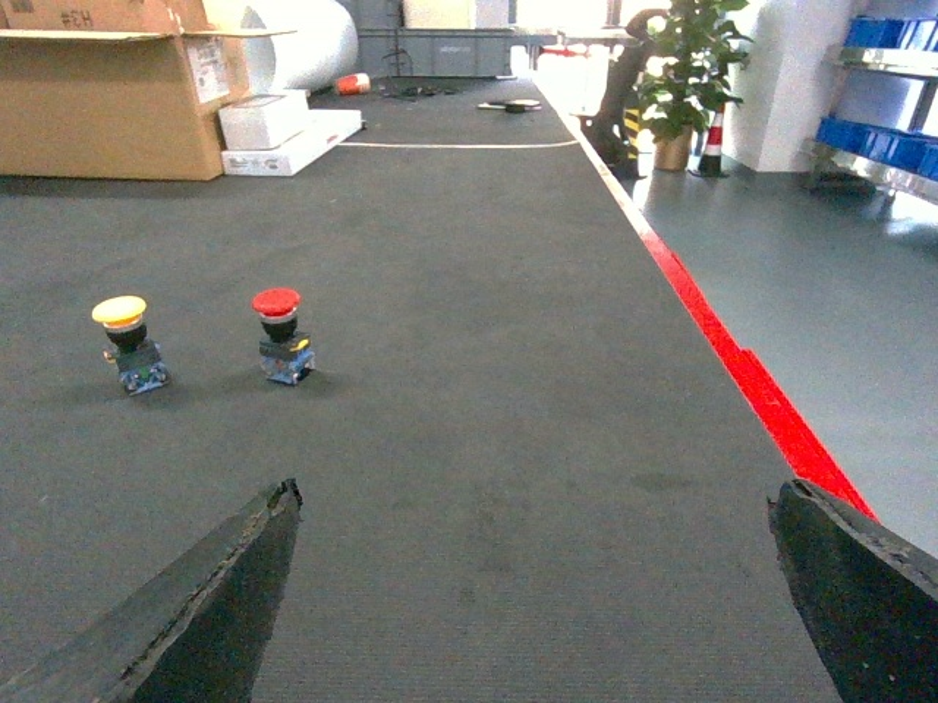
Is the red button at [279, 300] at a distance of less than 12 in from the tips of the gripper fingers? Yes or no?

No.

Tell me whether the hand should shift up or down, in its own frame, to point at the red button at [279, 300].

Down.

